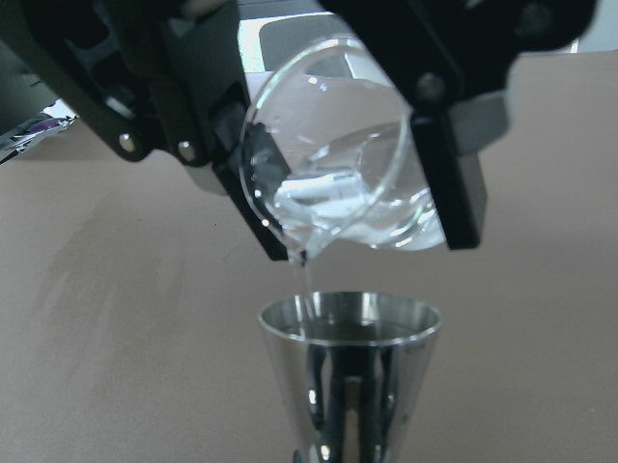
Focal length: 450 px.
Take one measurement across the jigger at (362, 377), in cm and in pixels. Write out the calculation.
Actual span ~ 3.6 cm
Endpoints: (276, 377), (422, 377)
Apparent span = 422 - 276 = 146 px
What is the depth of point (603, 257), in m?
0.377
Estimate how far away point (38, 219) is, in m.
0.542
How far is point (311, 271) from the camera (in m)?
0.399
